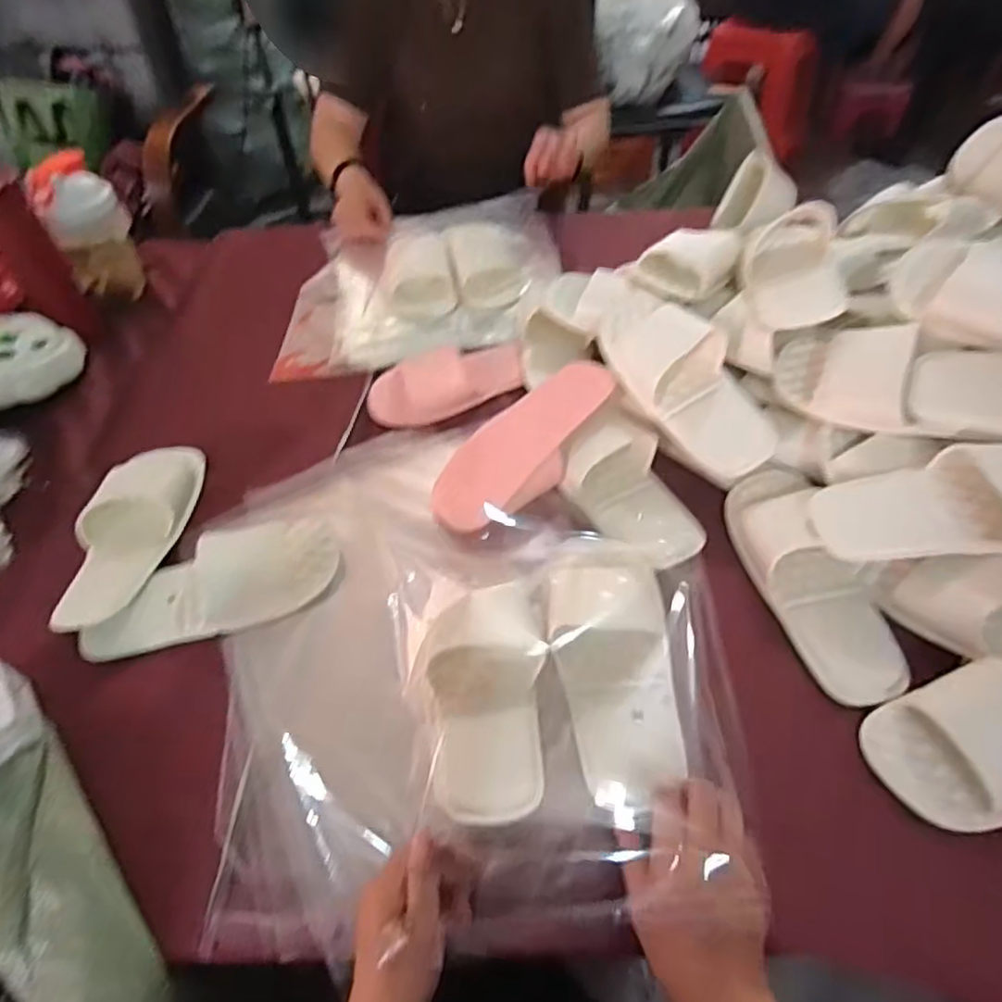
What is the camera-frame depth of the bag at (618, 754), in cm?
50.0
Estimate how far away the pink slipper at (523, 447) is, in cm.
67.8
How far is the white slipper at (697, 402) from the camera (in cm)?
66.7
